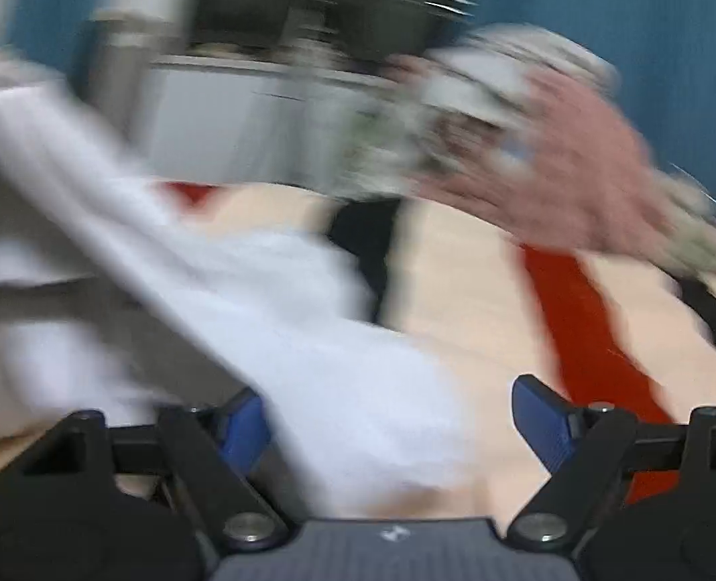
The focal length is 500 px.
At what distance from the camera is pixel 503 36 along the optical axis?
117.4 cm

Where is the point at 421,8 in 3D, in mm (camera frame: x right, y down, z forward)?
(204, -971, 1509)

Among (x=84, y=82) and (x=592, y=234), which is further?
(x=592, y=234)

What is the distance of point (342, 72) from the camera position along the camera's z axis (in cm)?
148.5

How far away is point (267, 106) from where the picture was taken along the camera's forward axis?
153.0 cm

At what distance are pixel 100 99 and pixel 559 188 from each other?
0.98m

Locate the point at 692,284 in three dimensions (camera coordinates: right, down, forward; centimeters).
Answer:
(43.1, -0.3, 54.0)

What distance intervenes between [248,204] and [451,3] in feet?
4.59

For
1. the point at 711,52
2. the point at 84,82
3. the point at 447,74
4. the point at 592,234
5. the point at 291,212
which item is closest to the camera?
the point at 291,212

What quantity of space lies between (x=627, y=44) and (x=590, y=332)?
1430 mm

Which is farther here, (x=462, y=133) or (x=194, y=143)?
(x=194, y=143)

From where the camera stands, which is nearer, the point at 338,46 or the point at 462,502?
the point at 462,502

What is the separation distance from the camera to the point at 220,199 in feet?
1.69

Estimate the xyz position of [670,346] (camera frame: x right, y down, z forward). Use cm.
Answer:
(28.6, 5.5, 39.2)

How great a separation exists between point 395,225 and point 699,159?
155.0 cm

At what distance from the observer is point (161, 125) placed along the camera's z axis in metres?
1.58

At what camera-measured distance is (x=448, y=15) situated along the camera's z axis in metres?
1.51

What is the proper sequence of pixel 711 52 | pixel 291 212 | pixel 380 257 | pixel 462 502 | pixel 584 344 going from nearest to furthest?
pixel 462 502 → pixel 584 344 → pixel 380 257 → pixel 291 212 → pixel 711 52

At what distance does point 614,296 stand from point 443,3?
4.717ft

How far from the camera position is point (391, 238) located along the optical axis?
452 mm

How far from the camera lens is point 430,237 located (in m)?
0.47

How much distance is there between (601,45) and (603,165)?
69.0 centimetres

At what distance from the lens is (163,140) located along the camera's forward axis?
1593 millimetres
